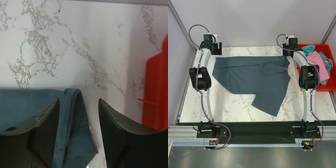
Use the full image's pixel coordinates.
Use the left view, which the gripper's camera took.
the red bin at (164, 80) distance (gripper tips):
8.5 centimetres
